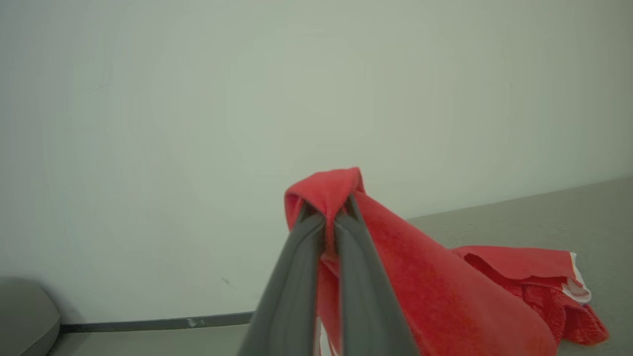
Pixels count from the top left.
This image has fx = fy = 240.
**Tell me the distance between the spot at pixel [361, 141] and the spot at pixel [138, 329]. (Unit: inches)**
41.0 inches

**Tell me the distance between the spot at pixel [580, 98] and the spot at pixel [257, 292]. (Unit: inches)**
36.2 inches

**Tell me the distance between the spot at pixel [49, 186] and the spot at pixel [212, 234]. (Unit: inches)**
21.5 inches

